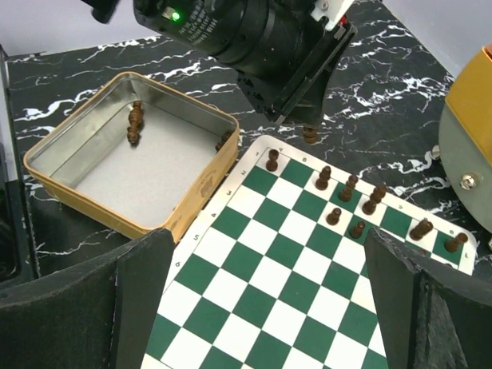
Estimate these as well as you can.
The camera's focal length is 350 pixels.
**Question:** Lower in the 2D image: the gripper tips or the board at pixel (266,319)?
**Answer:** The board at pixel (266,319)

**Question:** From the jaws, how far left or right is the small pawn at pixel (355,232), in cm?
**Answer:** 9.8cm right

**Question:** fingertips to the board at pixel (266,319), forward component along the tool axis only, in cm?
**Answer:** 5.5cm

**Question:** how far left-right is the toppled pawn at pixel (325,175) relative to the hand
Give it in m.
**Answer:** 0.063m right

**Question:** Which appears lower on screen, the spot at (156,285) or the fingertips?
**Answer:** The spot at (156,285)

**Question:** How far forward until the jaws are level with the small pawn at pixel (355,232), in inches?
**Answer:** 6.2in

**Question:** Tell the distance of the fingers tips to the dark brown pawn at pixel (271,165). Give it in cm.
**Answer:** 32.4cm

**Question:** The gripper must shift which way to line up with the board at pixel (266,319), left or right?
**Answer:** Left

